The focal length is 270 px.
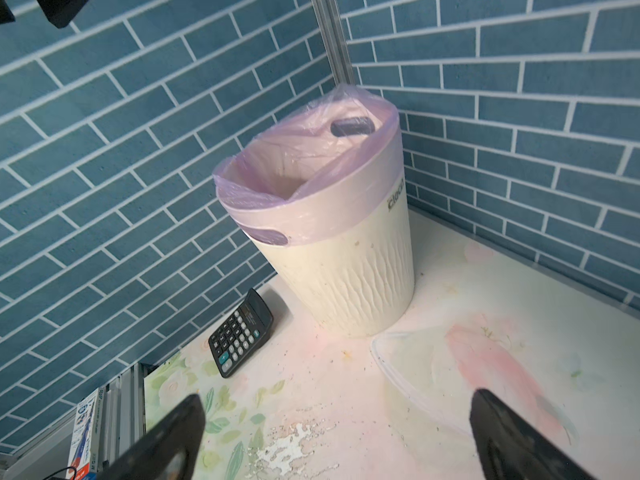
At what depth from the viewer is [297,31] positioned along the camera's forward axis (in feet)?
1.822

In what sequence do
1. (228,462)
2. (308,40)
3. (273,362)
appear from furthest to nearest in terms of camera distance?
(308,40)
(273,362)
(228,462)

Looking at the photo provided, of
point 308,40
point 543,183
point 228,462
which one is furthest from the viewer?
point 308,40

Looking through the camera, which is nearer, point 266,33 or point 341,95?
point 341,95

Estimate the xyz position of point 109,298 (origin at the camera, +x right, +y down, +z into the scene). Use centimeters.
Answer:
(-42.3, 11.1, 56.3)

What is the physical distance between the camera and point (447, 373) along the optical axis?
1.285 ft

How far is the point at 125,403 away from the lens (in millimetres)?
580

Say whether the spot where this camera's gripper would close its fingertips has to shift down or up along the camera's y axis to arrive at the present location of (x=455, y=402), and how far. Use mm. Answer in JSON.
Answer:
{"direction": "down", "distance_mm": 160}

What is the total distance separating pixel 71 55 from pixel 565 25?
2.068ft

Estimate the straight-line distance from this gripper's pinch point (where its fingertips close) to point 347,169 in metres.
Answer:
0.226

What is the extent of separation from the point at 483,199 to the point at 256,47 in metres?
0.506

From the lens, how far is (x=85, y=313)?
0.552 m

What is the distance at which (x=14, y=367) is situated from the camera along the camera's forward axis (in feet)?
1.728

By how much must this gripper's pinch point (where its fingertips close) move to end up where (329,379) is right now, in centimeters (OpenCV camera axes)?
(1.4, 16.9, 36.0)

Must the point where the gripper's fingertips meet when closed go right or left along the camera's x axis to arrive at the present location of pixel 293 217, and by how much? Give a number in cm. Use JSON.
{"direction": "left", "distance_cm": 3.1}

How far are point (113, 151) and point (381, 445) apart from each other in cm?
60.3

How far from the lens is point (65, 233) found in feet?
1.597

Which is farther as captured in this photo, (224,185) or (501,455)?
(224,185)

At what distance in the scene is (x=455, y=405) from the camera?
360 millimetres

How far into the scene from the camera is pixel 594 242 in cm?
37.1

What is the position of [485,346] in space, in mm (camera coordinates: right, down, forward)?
(255, 153, 396)

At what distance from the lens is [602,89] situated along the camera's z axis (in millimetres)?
284

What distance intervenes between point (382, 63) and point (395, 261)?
1.220ft

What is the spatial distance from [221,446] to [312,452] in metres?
0.163

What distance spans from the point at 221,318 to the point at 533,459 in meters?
0.671

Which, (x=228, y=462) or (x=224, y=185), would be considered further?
(x=228, y=462)

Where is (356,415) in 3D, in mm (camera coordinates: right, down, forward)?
(56, 250, 399)
